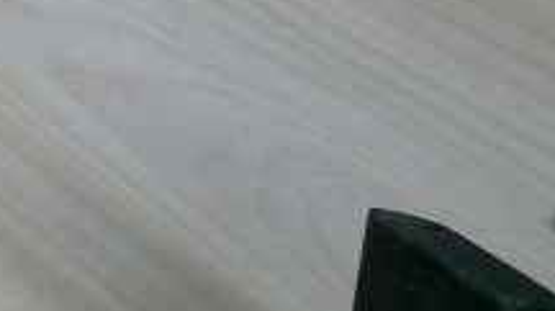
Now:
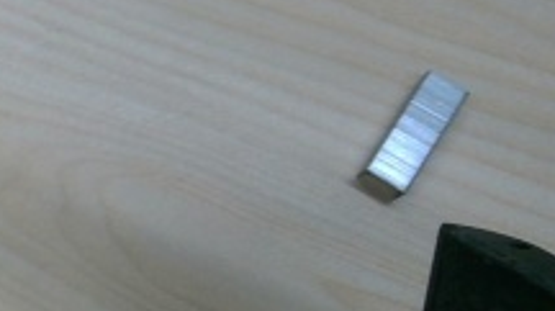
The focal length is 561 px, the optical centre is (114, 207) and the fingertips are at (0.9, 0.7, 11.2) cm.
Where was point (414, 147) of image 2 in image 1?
out of view
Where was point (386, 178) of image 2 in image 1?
out of view
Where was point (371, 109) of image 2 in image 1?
out of view
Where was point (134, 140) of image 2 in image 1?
[342, 141]
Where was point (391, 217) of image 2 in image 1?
out of view
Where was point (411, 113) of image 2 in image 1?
out of view
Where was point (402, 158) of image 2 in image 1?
out of view
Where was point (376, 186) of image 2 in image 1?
out of view
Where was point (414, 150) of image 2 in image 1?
out of view
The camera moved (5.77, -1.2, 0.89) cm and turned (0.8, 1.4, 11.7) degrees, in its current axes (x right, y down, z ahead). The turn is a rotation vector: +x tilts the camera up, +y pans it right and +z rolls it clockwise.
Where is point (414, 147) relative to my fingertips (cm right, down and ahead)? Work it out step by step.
Same point in image 1: out of view, so can't triangulate
Estimated depth ≈ 15.5 cm
Right of the camera = (x − centre x) × depth / focal length = (414 − 114) × 15.5 / 561 = 8.3 cm
Down from the camera = (y − centre y) × depth / focal length = (147 − 207) × 15.5 / 561 = -1.7 cm
From the fingertips = (right, down, depth) − fingertips = (8.3, -1.7, 15.5) − (0.9, 0.7, 11.2) = (7.4, -2.4, 4.3) cm
Between the fingers? no
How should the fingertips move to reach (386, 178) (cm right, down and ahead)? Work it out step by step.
Same point in image 1: out of view, so can't triangulate
Estimated depth ≈ 15.4 cm
Right of the camera = (x − centre x) × depth / focal length = (386 − 114) × 15.4 / 561 = 7.5 cm
Down from the camera = (y − centre y) × depth / focal length = (178 − 207) × 15.4 / 561 = -0.8 cm
From the fingertips = (right, down, depth) − fingertips = (7.5, -0.8, 15.4) − (0.9, 0.7, 11.2) = (6.6, -1.5, 4.2) cm
Between the fingers? no
